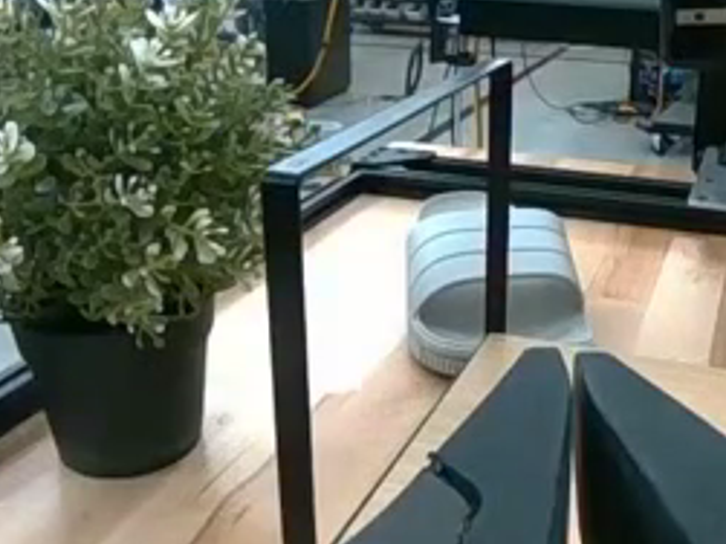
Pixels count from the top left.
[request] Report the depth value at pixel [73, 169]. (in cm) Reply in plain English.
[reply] About 35.3 cm.
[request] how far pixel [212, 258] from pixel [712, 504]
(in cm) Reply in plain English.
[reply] 32.4 cm
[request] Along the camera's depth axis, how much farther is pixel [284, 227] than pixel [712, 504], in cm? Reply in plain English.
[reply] 18.1 cm behind.
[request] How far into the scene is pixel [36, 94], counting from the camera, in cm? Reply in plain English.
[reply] Roughly 35.4 cm.
